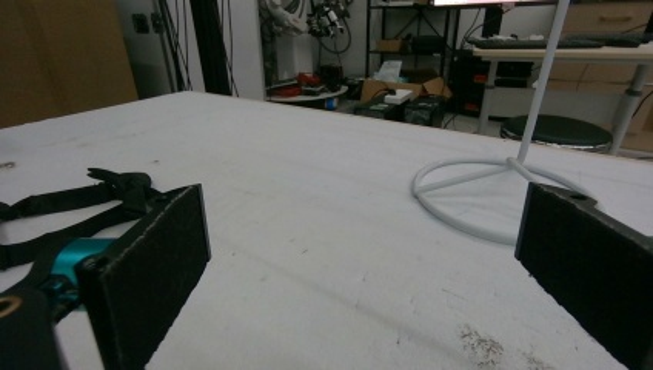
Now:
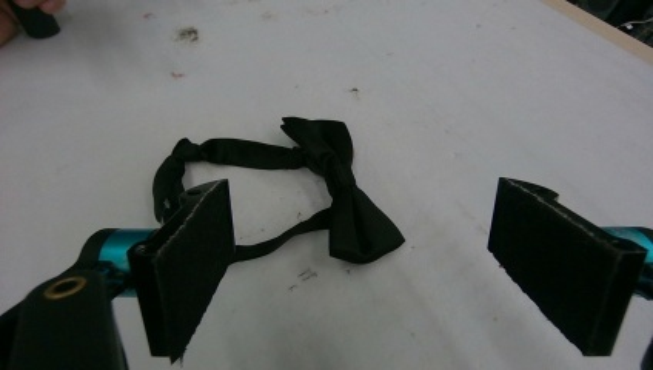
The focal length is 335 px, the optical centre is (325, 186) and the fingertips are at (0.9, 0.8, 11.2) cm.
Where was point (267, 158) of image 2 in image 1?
[78, 199]
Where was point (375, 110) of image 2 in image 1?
[171, 166]
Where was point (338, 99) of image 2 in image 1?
[142, 167]
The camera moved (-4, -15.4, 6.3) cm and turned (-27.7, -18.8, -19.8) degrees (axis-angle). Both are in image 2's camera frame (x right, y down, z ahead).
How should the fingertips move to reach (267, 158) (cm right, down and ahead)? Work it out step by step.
In image 1: (78, 199)
Lens distortion: small
Without the rotation = (78, 199) rotated by (27.7, 18.8, 19.8) degrees = (232, -28)
Shift in y = -28 - 158 = -186 px
Pixels from centre = -28 - 186 = -214 px
Depth = (focal length · move down - pixels from centre · move ahead) / shift = (335 · (-15.4) - (-214) · 6.3) / (-186) = (-5159 - (-1348.2)) / (-186) = -3810.8 / (-186) = 20.5 cm
Right of the camera = (x - centre x) · depth / focal length = (267 - 325) · 20.5 / 335 = -3.5 cm
Down from the camera = (y - centre y) · depth / focal length = (158 - 186) · 20.5 / 335 = -1.7 cm
From the fingertips = (right, down, depth) - fingertips = (-3.5, -1.7, 20.5) - (0.9, 0.8, 11.2) = (-4.4, -2.5, 9.3) cm
Between the fingers? no
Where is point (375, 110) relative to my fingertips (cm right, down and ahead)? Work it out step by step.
In image 1: (171, 166)
Lens distortion: small
Without the rotation = (171, 166) rotated by (27.7, 18.8, 19.8) degrees = (321, -44)
Shift in y = -44 - 110 = -154 px
Pixels from centre = -44 - 186 = -230 px
Depth = (focal length · move down - pixels from centre · move ahead) / shift = (335 · (-15.4) - (-230) · 6.3) / (-154) = (-5159 - (-1449)) / (-154) = -3710 / (-154) = 24.1 cm
Right of the camera = (x - centre x) · depth / focal length = (375 - 325) · 24.1 / 335 = 3.6 cm
Down from the camera = (y - centre y) · depth / focal length = (110 - 186) · 24.1 / 335 = -5.5 cm
From the fingertips = (right, down, depth) - fingertips = (3.6, -5.5, 24.1) - (0.9, 0.8, 11.2) = (2.7, -6.3, 12.9) cm
Between the fingers? no
